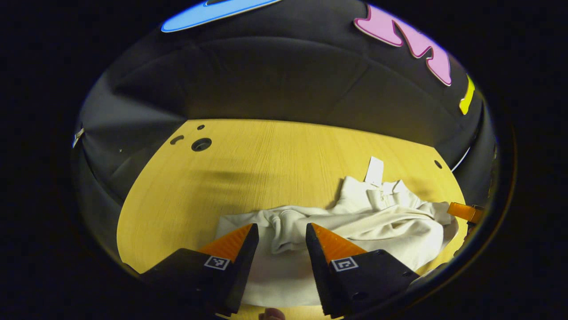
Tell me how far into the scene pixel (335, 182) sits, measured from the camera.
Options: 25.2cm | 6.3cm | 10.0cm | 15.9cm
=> 25.2cm
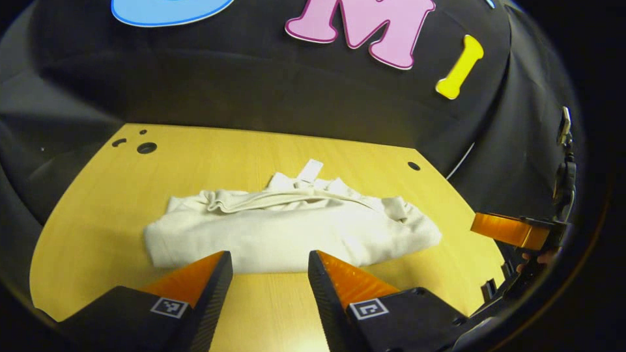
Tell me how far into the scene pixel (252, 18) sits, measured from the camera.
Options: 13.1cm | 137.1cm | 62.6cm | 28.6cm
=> 28.6cm
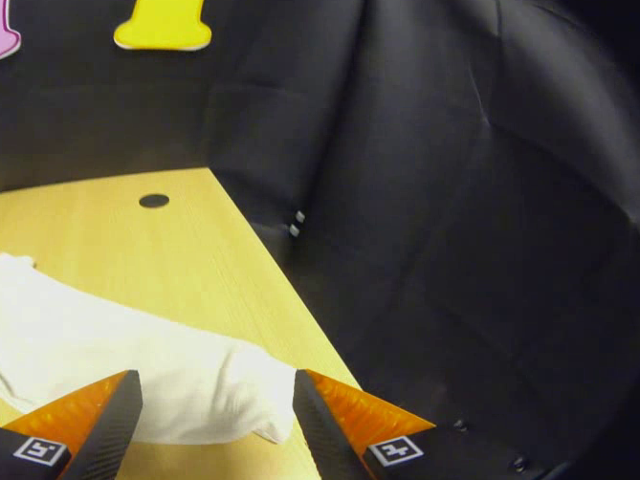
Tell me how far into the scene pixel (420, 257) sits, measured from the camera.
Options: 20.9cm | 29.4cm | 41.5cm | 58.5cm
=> 58.5cm
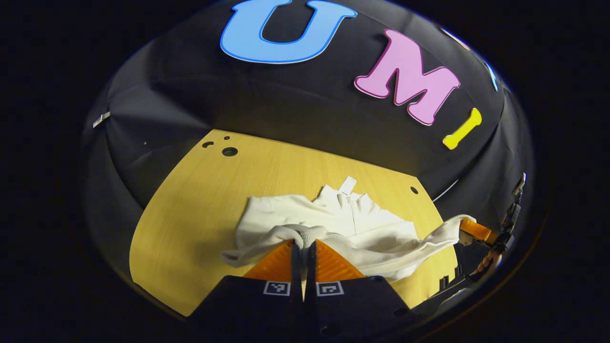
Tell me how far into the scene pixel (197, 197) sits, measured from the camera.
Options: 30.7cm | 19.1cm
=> 30.7cm
